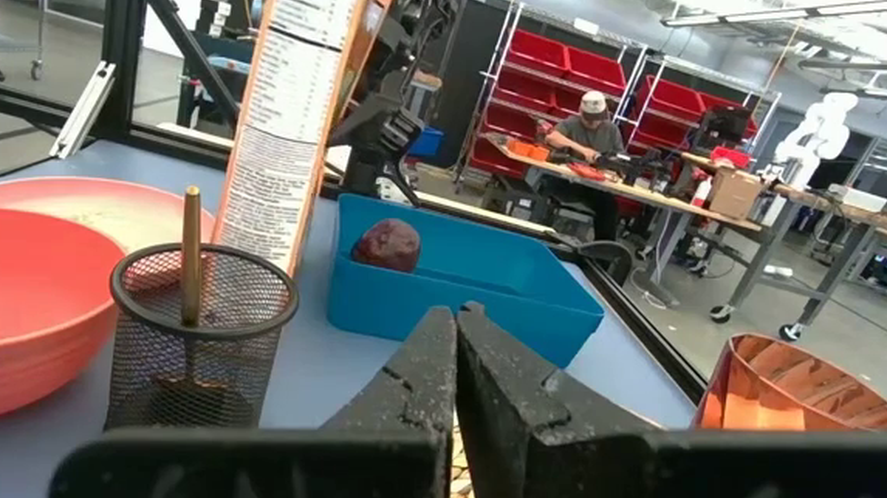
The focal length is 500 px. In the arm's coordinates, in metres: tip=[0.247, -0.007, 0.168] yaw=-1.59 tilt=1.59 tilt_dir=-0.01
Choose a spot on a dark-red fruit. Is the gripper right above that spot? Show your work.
Dark-red fruit: pixel (390, 248)
Where the gripper would land: below the picture
Error right in the picture: about 0.013 m
Error up in the picture: about 0.390 m
Picture right, in the arm's axes = (cos(yaw), sin(yaw)) = (cos(-1.59), sin(-1.59)) = (-0.019, -1.000)
Picture up, in the arm's axes = (-sin(yaw), cos(yaw)) = (1.000, -0.019)
Move = error right * picture right + error up * picture up = 0.013 * (-0.019, -1.000) + 0.390 * (1.000, -0.019) = (0.390, -0.020) m
Goal = tip + move = (0.247, -0.007) + (0.390, -0.020) = (0.637, -0.027) m
Distance to move = sqrt(0.390^2 + (-0.020)^2) = 0.391 m
Lined up (within 0.02 m)? 0.391 >= 0.02, so no
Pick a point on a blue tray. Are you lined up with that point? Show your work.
Blue tray: pixel (460, 289)
Where the gripper would land: below the picture
Error right in the picture: about 0.071 m
Error up in the picture: about 0.290 m
Picture right, in the arm's axes = (cos(yaw), sin(yaw)) = (cos(-1.59), sin(-1.59)) = (-0.019, -1.000)
Picture up, in the arm's axes = (-sin(yaw), cos(yaw)) = (1.000, -0.019)
Move = error right * picture right + error up * picture up = 0.071 * (-0.019, -1.000) + 0.290 * (1.000, -0.019) = (0.289, -0.077) m
Goal = tip + move = (0.247, -0.007) + (0.289, -0.077) = (0.536, -0.084) m
Distance to move = sqrt(0.289^2 + (-0.077)^2) = 0.299 m
Lined up (within 0.02 m)? 0.299 >= 0.02, so no
